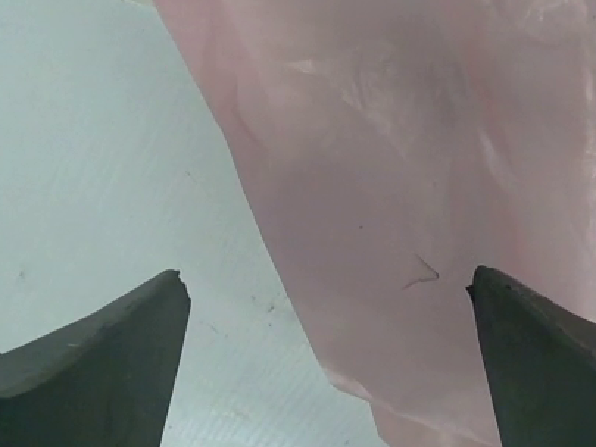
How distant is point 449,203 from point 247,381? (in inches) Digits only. 5.2
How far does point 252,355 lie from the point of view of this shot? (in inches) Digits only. 10.3
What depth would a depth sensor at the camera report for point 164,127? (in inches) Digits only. 9.8
